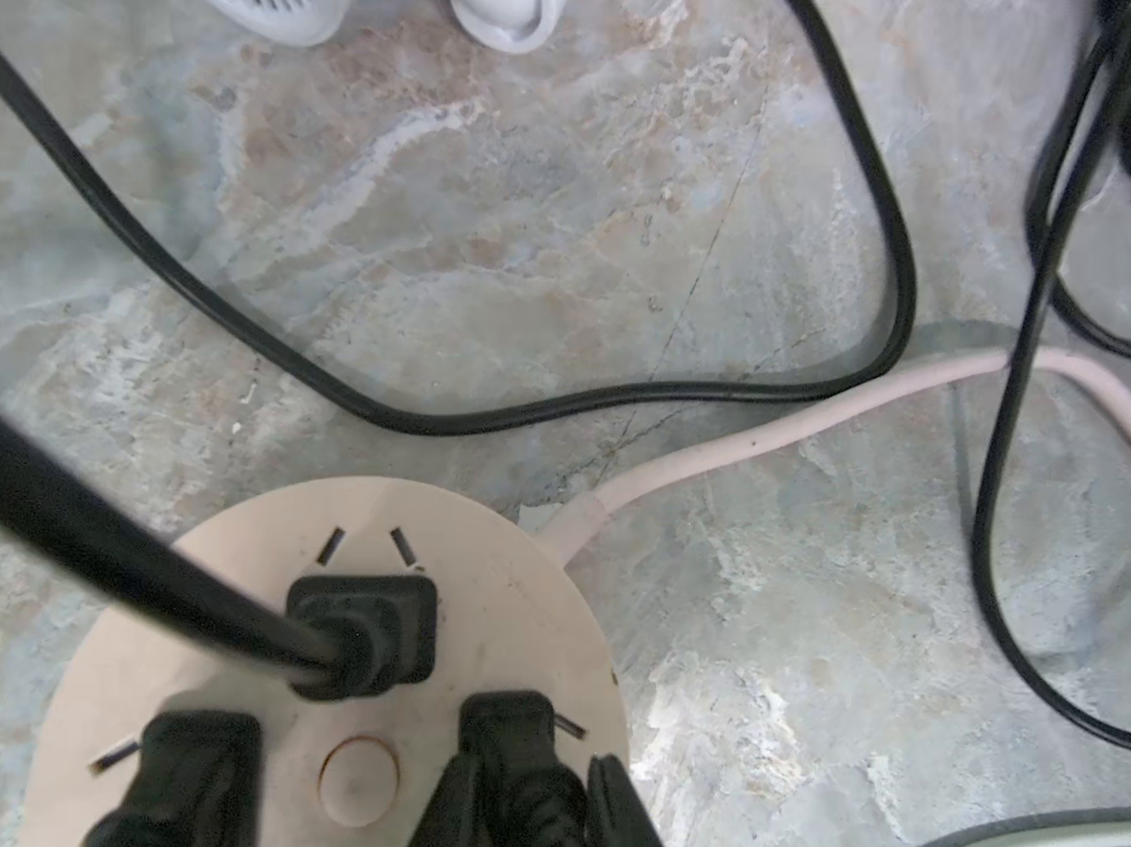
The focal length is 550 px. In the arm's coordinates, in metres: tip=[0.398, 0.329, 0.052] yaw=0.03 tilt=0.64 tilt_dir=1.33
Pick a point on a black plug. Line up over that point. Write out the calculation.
Black plug: pixel (505, 720)
Going straight down, the gripper lands at: (530, 790)
Offset right in the picture: about -0.004 m
Offset up in the picture: about 0.009 m
Picture right, in the arm's axes = (cos(yaw), sin(yaw)) = (cos(0.03), sin(0.03)) = (1.000, 0.030)
Picture up, in the arm's axes = (-sin(yaw), cos(yaw)) = (-0.030, 1.000)
Move = offset right * picture right + offset up * picture up = -0.004 * (1.000, 0.030) + 0.009 * (-0.030, 1.000) = (-0.004, 0.009) m
Goal = tip + move = (0.398, 0.329) + (-0.004, 0.009) = (0.394, 0.338) m
Length of the move = sqrt((-0.004)^2 + 0.009^2) = 0.010 m
Lined up before the move (within 0.02 m)? 0.010 < 0.02, so yes
